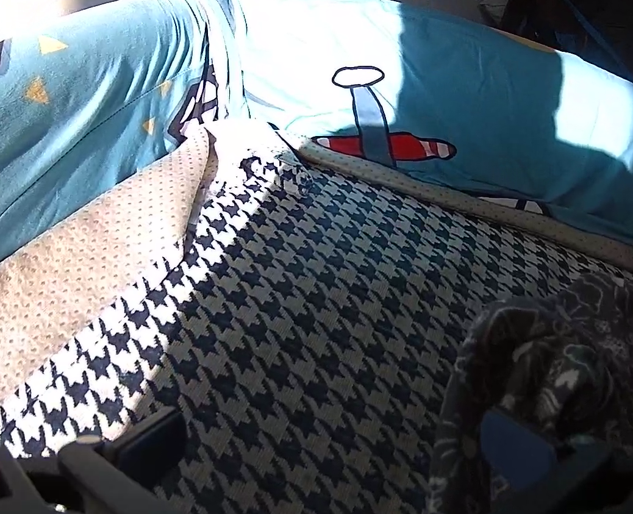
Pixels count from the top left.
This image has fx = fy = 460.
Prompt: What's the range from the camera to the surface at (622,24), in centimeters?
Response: 92.8 centimeters.

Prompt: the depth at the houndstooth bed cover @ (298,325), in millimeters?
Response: Around 288 millimeters.

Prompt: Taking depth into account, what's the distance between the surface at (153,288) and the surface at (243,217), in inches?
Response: I'd say 4.1 inches.

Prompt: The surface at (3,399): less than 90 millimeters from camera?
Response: nope

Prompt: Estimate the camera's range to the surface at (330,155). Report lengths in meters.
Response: Roughly 0.447 meters.

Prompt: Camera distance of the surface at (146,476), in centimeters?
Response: Close to 9.9 centimeters.

